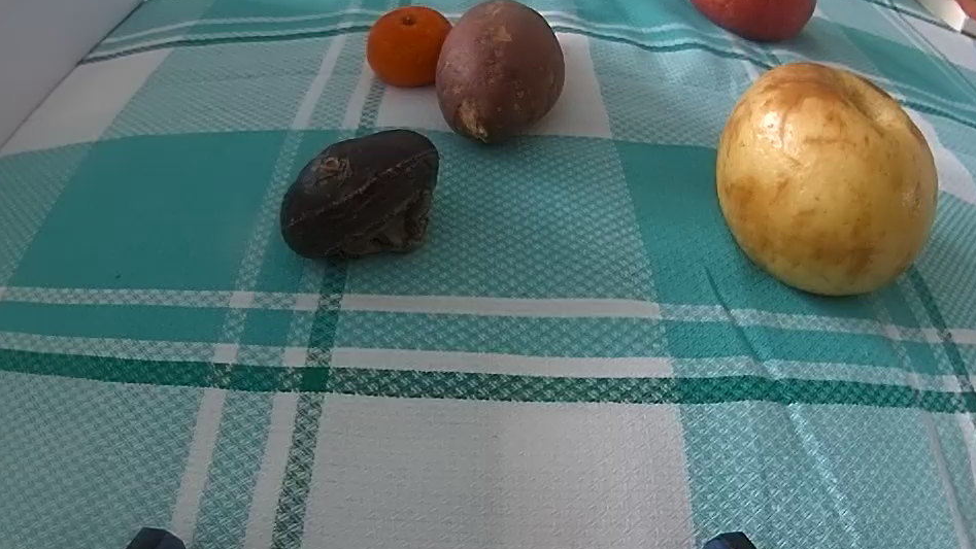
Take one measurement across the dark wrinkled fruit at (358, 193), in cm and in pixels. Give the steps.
Physical size ≈ 3.5 cm
Opposite edges: (283, 202), (433, 186)
Size in the image = √((433 − 283)² + (202 − 186)²) = 151 px
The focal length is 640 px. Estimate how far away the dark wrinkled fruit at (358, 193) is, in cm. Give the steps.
Distance from the camera = focal length × physical size ÷ size in the image = 640 × 3.5 ÷ 151 = 14.8 cm
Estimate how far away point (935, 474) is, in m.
0.116
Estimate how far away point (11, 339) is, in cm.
14.4
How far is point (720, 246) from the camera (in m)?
0.161
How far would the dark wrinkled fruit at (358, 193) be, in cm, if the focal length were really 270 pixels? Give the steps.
Distance from the camera = focal length × physical size ÷ size in the image = 270 × 3.5 ÷ 151 = 6.3 cm
